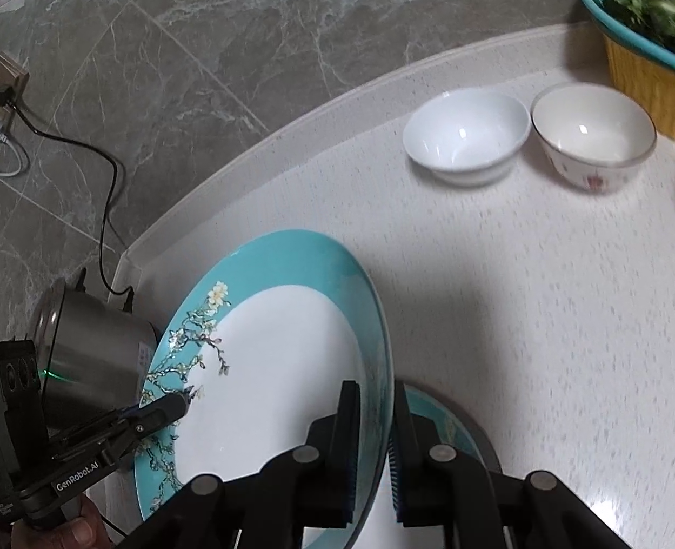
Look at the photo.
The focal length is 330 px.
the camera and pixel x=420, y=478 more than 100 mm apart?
No
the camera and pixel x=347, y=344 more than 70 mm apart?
Yes
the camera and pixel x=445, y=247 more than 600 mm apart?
No
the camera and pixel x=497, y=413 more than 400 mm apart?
No
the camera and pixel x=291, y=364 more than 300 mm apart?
No
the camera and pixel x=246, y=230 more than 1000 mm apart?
No
